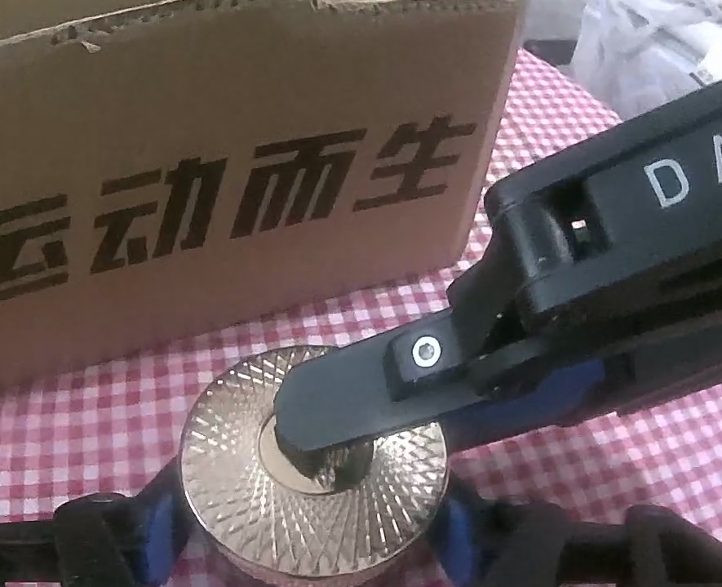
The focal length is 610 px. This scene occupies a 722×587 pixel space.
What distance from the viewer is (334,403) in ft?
0.35

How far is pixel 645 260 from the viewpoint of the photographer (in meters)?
0.07

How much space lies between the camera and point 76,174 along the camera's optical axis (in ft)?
0.42

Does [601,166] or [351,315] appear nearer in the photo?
[601,166]

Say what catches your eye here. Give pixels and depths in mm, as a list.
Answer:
- checked cloth (586, 475): 168 mm
- open cardboard box (112, 181): 135 mm
- round jar (314, 500): 113 mm
- gold-lidded jar (254, 500): 112 mm

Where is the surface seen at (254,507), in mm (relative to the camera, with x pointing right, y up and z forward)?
(-20, -41, 112)

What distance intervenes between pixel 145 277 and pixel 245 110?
0.06m

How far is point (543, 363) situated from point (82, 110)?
10.5 cm

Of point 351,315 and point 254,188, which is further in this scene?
point 351,315

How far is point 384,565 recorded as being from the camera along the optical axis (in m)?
0.11

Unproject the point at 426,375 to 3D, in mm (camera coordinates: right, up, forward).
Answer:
(11, -14, 101)

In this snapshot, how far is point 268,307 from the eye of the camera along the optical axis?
0.631 ft

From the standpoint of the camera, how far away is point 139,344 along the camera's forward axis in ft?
0.58

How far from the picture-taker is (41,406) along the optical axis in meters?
0.16

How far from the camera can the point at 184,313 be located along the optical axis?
0.18 m

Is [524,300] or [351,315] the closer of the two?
[524,300]

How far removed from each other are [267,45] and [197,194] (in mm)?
42

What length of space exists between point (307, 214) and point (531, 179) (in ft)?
0.34
